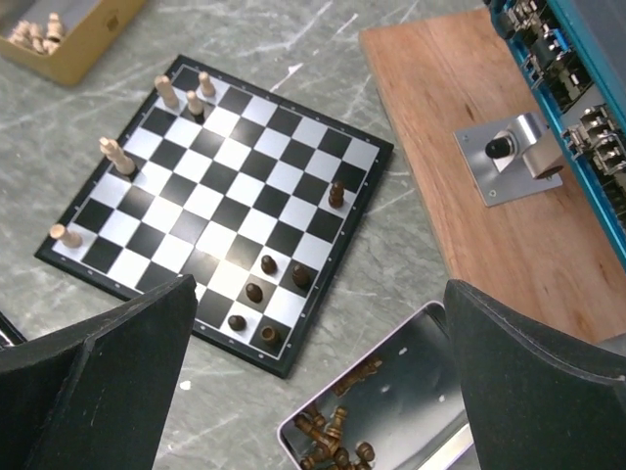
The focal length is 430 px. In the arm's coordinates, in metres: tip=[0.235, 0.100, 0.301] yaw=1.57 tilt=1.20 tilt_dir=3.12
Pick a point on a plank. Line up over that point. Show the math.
Plank: at (524, 247)
Going straight down, the gripper lands at: (317, 347)
Error right in the picture ~ 0.225 m
Error up in the picture ~ 0.105 m
Picture right, in the arm's axes = (cos(yaw), sin(yaw)) = (cos(1.57), sin(1.57)) = (0.001, 1.000)
Picture up, in the arm's axes = (-sin(yaw), cos(yaw)) = (-1.000, 0.001)
Move = error right * picture right + error up * picture up = 0.225 * (0.001, 1.000) + 0.105 * (-1.000, 0.001) = (-0.105, 0.225) m
Target = tip + move = (0.235, 0.100) + (-0.105, 0.225) = (0.130, 0.325) m
Distance to move = sqrt((-0.105)**2 + 0.225**2) = 0.248 m
Lined up before the move (within 0.02 m)? 0.248 >= 0.02, so no
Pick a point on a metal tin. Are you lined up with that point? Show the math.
Metal tin: at (401, 403)
Going straight down, the gripper lands at: (317, 347)
Error right in the picture ~ 0.083 m
Error up in the picture ~ -0.053 m
Picture right, in the arm's axes = (cos(yaw), sin(yaw)) = (cos(1.57), sin(1.57)) = (0.001, 1.000)
Picture up, in the arm's axes = (-sin(yaw), cos(yaw)) = (-1.000, 0.001)
Move = error right * picture right + error up * picture up = 0.083 * (0.001, 1.000) + (-0.053) * (-1.000, 0.001) = (0.053, 0.083) m
Target = tip + move = (0.235, 0.100) + (0.053, 0.083) = (0.288, 0.183) m
Distance to move = sqrt(0.053**2 + 0.083**2) = 0.098 m
Lined up (within 0.02 m)? 0.098 >= 0.02, so no
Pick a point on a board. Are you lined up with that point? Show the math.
Board: at (219, 205)
Going straight down, the gripper lands at: (317, 347)
Error right in the picture ~ -0.105 m
Error up in the picture ~ 0.146 m
Picture right, in the arm's axes = (cos(yaw), sin(yaw)) = (cos(1.57), sin(1.57)) = (0.001, 1.000)
Picture up, in the arm's axes = (-sin(yaw), cos(yaw)) = (-1.000, 0.001)
Move = error right * picture right + error up * picture up = -0.105 * (0.001, 1.000) + 0.146 * (-1.000, 0.001) = (-0.146, -0.105) m
Target = tip + move = (0.235, 0.100) + (-0.146, -0.105) = (0.089, -0.005) m
Distance to move = sqrt((-0.146)**2 + (-0.105)**2) = 0.180 m
Lined up (within 0.02 m)? 0.180 >= 0.02, so no
